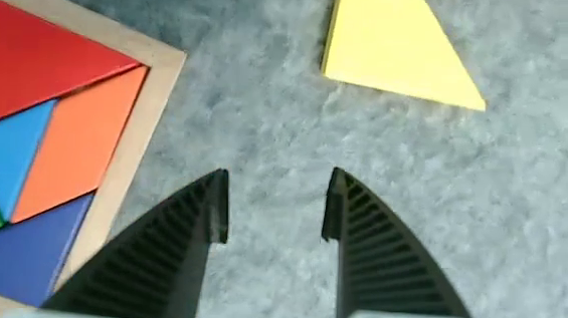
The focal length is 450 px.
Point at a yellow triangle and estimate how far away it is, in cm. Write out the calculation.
Location: (385, 34)
Edges: (322, 62), (425, 3)
Apparent span = sqrt((425 - 322)**2 + (62 - 3)**2) = 119 px
Physical span ~ 4.8 cm
Distance from the camera = focal length * physical span / apparent span = 450 * 4.8 / 119 = 18.2 cm
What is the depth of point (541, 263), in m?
0.207
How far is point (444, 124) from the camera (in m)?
0.196
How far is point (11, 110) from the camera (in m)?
0.165
